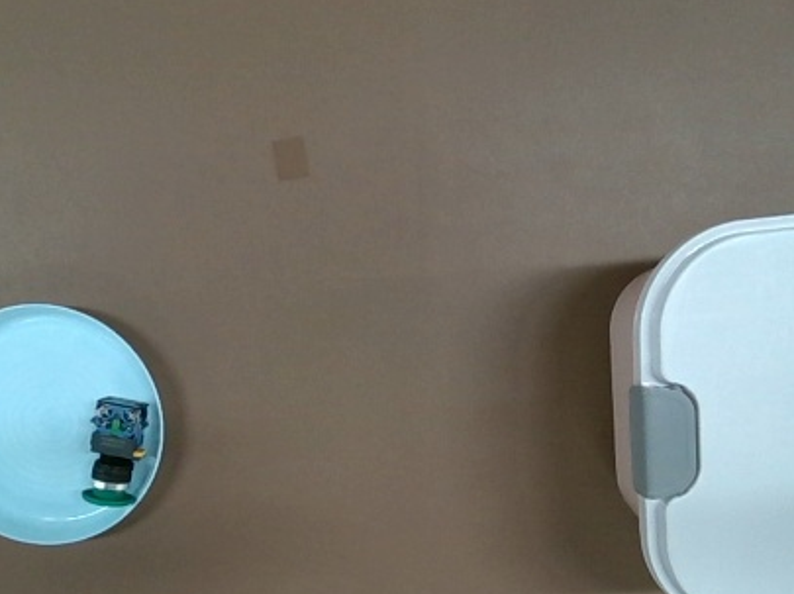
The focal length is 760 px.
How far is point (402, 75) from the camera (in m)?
0.56
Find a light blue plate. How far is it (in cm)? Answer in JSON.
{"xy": [14, 387], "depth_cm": 58.8}
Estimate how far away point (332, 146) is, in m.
0.56
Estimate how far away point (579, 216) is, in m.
0.56
